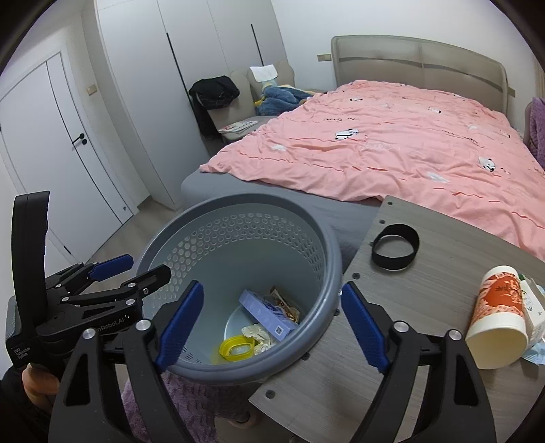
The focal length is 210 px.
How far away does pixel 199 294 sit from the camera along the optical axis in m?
0.105

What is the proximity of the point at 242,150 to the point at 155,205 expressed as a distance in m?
1.400

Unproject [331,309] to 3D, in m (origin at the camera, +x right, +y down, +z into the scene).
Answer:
(0.052, 0.072, 0.170)

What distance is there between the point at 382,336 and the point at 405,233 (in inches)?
7.40

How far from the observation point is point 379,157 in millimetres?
533

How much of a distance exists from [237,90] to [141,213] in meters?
1.430

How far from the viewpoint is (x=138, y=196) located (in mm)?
1773

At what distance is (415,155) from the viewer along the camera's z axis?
1.654 feet

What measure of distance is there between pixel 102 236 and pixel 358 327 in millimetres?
2242

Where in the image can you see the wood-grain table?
[418, 389]

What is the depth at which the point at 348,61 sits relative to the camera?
1512 mm

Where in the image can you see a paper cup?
(499,320)

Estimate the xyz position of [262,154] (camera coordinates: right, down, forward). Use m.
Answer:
(-0.036, -0.269, 0.732)

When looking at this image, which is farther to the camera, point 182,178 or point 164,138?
point 182,178

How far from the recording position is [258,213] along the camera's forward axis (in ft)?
1.071

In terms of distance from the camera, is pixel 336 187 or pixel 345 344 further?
pixel 336 187

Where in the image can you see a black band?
(395, 251)

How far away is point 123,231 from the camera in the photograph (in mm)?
1626

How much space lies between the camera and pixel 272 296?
0.441 metres

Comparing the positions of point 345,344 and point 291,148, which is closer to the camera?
point 345,344
